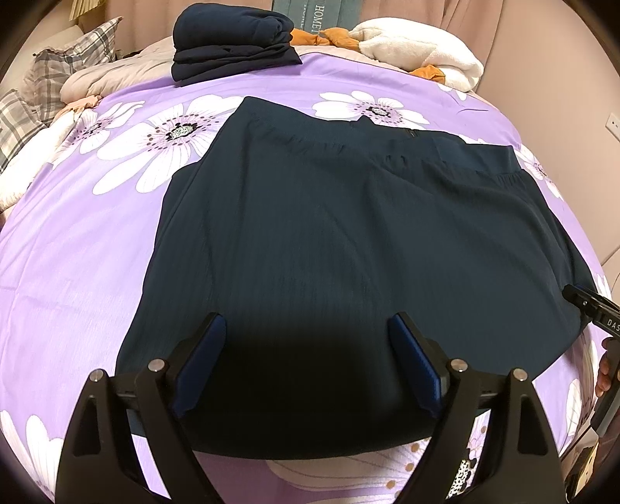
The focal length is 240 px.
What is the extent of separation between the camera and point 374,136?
0.841 feet

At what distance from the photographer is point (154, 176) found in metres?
0.205

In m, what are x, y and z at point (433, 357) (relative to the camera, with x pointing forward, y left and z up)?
(0.076, -0.047, -0.040)

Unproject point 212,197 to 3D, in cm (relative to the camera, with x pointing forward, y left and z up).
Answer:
(14.9, 6.6, 3.8)

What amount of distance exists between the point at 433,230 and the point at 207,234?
0.514 feet

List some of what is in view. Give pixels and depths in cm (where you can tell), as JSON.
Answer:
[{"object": "large dark navy garment", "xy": [349, 233], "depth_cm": 15.1}, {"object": "purple flowered bedspread", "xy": [78, 271]}, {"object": "socket", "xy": [612, 124]}]

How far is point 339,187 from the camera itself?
178 mm

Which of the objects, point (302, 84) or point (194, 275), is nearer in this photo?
point (194, 275)

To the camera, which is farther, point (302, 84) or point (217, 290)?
point (302, 84)

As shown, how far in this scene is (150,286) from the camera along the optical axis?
0.368 ft

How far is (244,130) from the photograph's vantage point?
19.8cm

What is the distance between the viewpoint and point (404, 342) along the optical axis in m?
0.098

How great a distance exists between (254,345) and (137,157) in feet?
0.919

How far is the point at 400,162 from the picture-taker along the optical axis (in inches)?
8.65

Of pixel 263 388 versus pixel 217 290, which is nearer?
pixel 263 388

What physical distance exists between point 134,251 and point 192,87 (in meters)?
0.427

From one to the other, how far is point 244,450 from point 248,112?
0.282 m

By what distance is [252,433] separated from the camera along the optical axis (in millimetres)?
86
